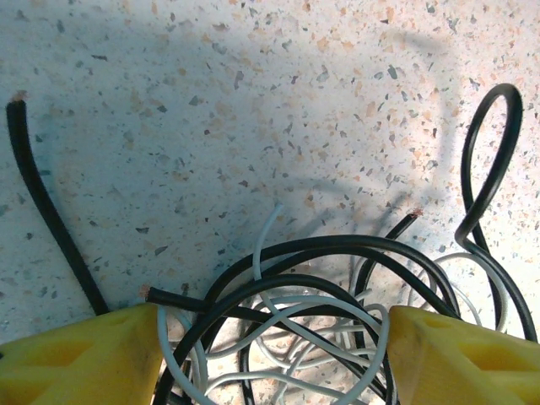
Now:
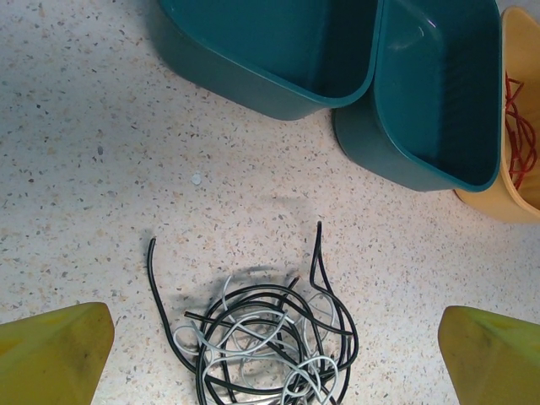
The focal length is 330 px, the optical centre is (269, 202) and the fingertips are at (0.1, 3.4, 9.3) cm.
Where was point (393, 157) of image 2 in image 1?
out of view
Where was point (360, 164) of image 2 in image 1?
out of view
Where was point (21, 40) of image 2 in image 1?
out of view
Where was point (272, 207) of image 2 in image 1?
[378, 47]
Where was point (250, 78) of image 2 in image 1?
out of view
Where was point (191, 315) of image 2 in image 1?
[163, 297]
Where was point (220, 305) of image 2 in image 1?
[244, 270]
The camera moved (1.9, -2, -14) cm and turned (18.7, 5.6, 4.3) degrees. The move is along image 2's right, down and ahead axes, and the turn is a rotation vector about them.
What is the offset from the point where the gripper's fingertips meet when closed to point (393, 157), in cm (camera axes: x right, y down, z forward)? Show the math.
In image 1: out of view, so can't triangulate
Estimated depth ≈ 25.7 cm
Right of the camera = (x − centre x) × depth / focal length = (393 − 269) × 25.7 / 330 = 9.7 cm
Down from the camera = (y − centre y) × depth / focal length = (157 − 202) × 25.7 / 330 = -3.5 cm
Offset = (right, down, depth) − fingertips = (9.7, -3.5, 25.7) − (0.1, 3.4, 9.3) = (9.6, -6.9, 16.4) cm
Between the fingers? no
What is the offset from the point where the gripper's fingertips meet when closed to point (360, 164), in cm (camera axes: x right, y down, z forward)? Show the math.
In image 1: out of view, so can't triangulate
Estimated depth ≈ 29.5 cm
Right of the camera = (x − centre x) × depth / focal length = (360 − 269) × 29.5 / 330 = 8.1 cm
Down from the camera = (y − centre y) × depth / focal length = (164 − 202) × 29.5 / 330 = -3.4 cm
Offset = (right, down, depth) − fingertips = (8.1, -3.4, 29.5) − (0.1, 3.4, 9.3) = (8.0, -6.8, 20.2) cm
Between the fingers? no
